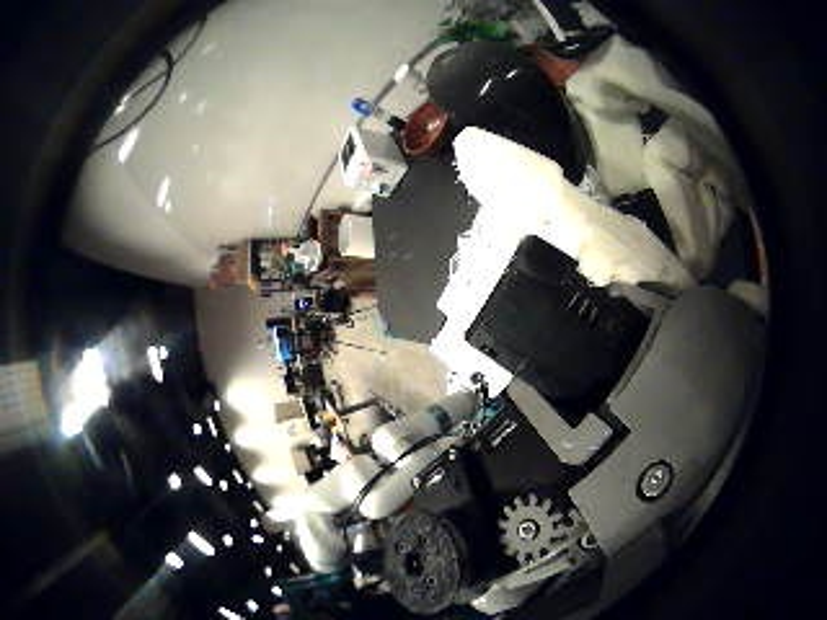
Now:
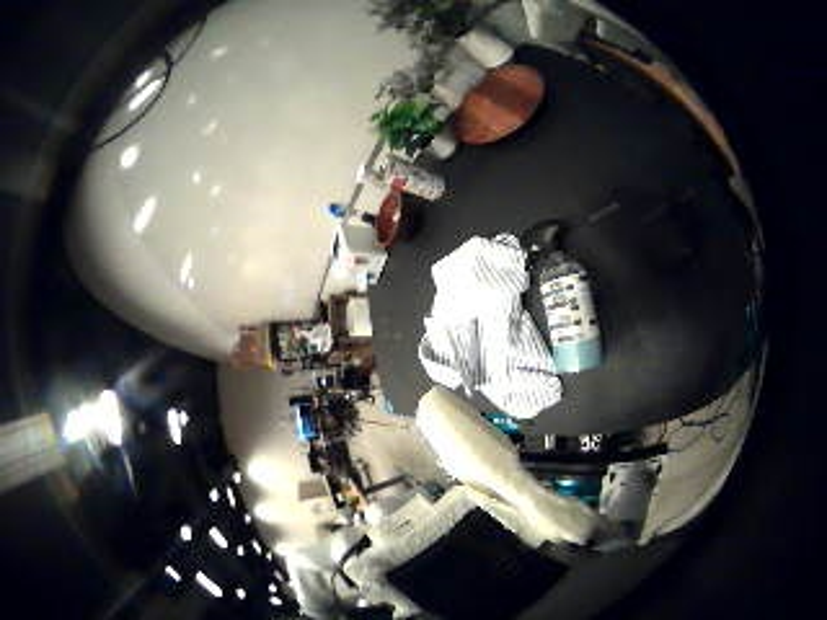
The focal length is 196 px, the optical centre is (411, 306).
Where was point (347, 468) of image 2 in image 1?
[322, 390]
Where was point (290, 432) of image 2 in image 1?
[268, 355]
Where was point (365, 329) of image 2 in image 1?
[364, 247]
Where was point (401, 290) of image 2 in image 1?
[421, 205]
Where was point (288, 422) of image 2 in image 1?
[265, 345]
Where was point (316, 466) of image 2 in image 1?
[292, 388]
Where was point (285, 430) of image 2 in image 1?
[263, 352]
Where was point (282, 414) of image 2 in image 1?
[260, 337]
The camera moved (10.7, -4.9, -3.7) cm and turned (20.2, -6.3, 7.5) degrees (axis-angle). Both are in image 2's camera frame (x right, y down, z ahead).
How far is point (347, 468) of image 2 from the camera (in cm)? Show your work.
Same point in image 1: (322, 390)
Lens distortion: too large to triangulate
Depth ≈ 433.9 cm
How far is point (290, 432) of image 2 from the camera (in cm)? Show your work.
Same point in image 1: (268, 355)
Lens distortion: too large to triangulate
Depth ≈ 441.2 cm
